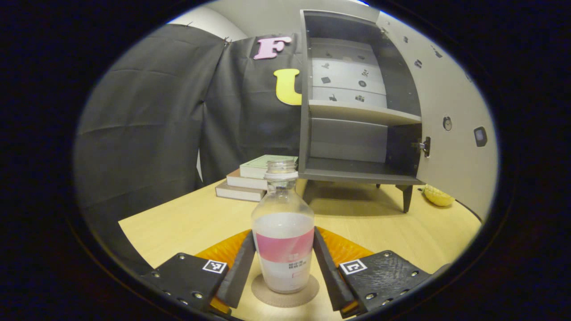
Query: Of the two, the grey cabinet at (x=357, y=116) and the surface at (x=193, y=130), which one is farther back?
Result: The surface at (x=193, y=130)
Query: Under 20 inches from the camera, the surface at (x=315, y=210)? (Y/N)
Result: Y
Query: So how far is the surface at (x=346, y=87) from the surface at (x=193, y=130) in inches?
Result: 38.8 inches
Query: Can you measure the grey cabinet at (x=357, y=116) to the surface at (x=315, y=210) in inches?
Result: 15.0 inches
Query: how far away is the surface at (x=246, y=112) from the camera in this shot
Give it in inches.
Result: 34.5 inches
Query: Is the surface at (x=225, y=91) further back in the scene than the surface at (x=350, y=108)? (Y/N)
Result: Y
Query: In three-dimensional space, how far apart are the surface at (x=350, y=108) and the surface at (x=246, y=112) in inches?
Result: 28.8 inches
